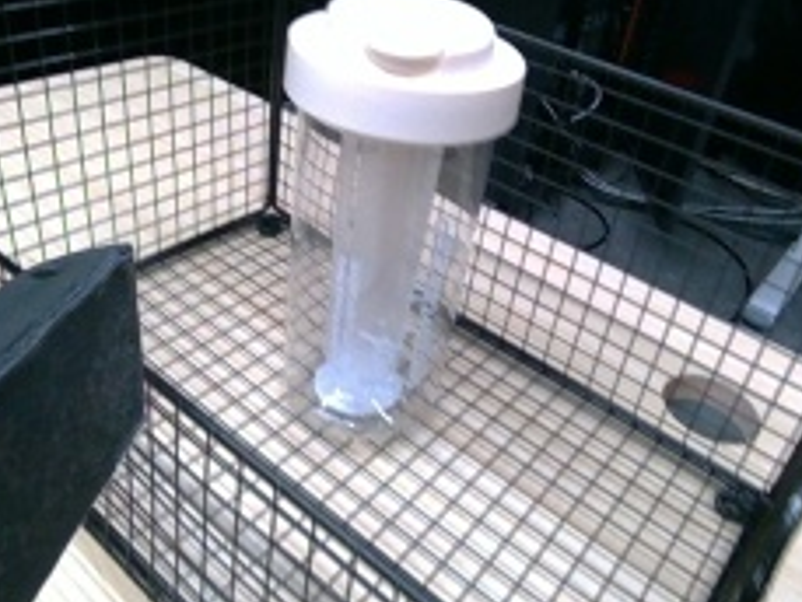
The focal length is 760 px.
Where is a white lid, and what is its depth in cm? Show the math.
Location: (404, 71)
Endpoints: (290, 51), (519, 80)
Size in pixels = sqrt((519 - 290)**2 + (80 - 51)**2) = 231 px
True size ~ 7.6 cm
Distance = focal length * true size / size in pixels = 760 * 7.6 / 231 = 25.0 cm
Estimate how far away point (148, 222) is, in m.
0.46
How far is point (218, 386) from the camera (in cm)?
35.2
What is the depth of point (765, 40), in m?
1.52
